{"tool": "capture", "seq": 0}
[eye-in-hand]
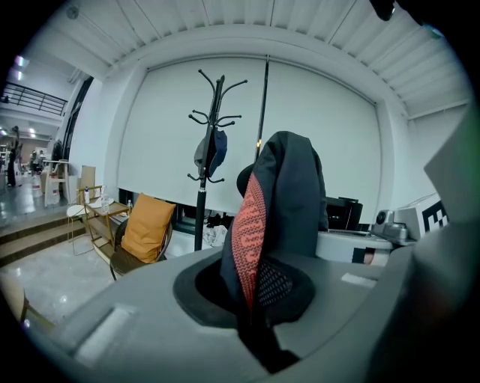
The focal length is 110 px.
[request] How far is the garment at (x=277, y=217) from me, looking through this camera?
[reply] Around 4.0 in
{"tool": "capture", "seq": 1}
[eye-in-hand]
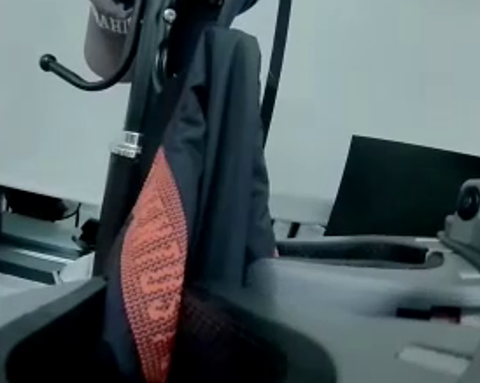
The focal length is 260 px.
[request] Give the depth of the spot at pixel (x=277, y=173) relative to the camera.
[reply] Around 28.6 in
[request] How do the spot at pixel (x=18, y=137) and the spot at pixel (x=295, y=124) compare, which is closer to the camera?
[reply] The spot at pixel (x=18, y=137)
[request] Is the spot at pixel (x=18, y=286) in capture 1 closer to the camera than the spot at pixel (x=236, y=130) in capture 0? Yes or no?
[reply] Yes
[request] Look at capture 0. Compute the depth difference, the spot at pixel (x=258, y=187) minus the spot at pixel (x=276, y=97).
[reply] Around -32.1 in
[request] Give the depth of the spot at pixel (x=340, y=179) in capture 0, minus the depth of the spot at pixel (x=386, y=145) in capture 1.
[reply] 16.6 in
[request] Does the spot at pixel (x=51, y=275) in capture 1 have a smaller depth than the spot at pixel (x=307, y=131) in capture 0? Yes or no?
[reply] Yes
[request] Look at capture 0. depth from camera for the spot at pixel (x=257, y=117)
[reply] Around 36.8 in
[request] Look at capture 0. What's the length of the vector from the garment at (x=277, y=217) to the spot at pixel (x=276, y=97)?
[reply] Around 50.8 in
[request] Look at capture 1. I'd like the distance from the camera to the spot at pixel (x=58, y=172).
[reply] Around 20.6 in
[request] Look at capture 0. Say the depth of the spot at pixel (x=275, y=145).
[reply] Around 4.4 in
